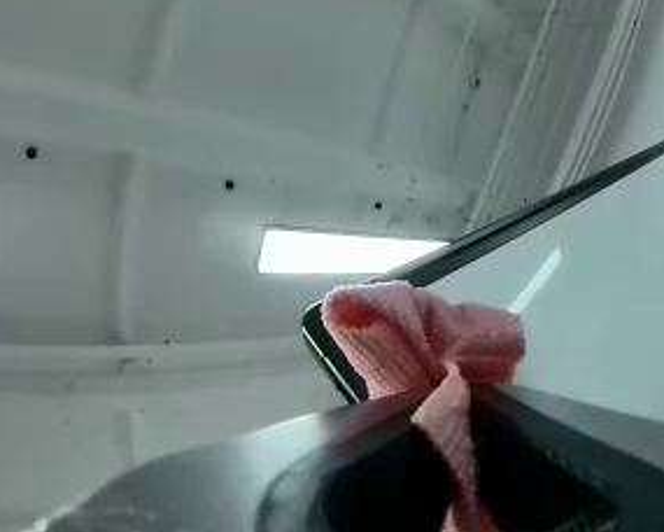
Query: Who is nearer to the camera, the spot at column 429, row 29 or the cloth at pixel column 425, row 355?
[1] the spot at column 429, row 29
[2] the cloth at pixel column 425, row 355
Result: [2] the cloth at pixel column 425, row 355
Query: Which one is closer up, the spot at column 315, row 152 or the spot at column 476, row 166?
[1] the spot at column 476, row 166
[2] the spot at column 315, row 152
Result: [2] the spot at column 315, row 152
Query: Pick the nearer of the spot at column 145, row 187 and the spot at column 280, row 204.
[1] the spot at column 145, row 187
[2] the spot at column 280, row 204
Result: [1] the spot at column 145, row 187
